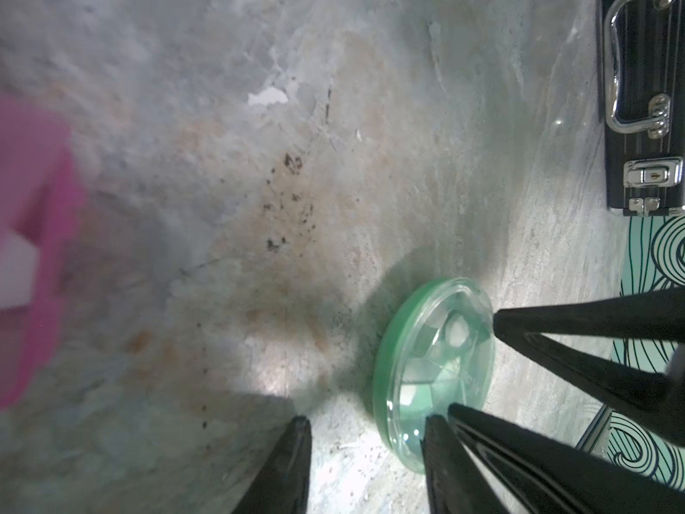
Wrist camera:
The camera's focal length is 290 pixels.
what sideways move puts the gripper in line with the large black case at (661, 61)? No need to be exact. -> Right: 237 mm.
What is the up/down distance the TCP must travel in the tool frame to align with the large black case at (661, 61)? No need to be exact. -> Up: 118 mm.
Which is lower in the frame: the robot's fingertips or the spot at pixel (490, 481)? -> The spot at pixel (490, 481).
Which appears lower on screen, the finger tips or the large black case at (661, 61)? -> The finger tips.
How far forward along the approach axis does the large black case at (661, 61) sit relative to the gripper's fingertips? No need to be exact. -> 211 mm.
